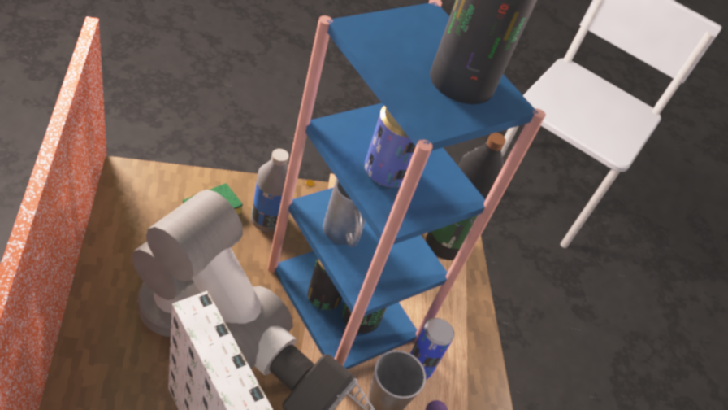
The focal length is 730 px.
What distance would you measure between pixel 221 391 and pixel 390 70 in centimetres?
46.7

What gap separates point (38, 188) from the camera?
1001 mm

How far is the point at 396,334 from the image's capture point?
134.8 centimetres

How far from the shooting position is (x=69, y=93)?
1127 mm

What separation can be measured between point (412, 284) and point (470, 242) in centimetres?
12.6

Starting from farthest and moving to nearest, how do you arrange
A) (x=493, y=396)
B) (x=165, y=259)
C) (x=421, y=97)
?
(x=493, y=396) → (x=165, y=259) → (x=421, y=97)

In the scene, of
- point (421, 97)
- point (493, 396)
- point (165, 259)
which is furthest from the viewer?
point (493, 396)

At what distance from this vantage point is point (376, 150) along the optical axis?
102.7 centimetres

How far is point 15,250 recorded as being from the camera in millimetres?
930

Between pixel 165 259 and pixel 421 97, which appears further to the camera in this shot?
pixel 165 259

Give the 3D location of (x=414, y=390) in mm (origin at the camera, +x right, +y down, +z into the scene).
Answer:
(84, 307, 1213)

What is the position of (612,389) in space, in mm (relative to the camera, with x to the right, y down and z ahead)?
(825, 611, 2428)

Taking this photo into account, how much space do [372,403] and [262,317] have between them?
0.238m

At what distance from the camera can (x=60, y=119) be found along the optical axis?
1.089 metres

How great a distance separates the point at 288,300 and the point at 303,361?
0.707 ft

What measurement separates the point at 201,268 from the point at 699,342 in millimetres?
2172

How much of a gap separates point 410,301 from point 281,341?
0.340 meters

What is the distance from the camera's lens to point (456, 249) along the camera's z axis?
4.865ft

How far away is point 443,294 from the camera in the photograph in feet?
4.086

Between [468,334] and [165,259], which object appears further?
[468,334]

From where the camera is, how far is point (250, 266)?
1393 millimetres

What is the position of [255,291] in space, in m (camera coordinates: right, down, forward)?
(-0.180, 0.143, 1.211)
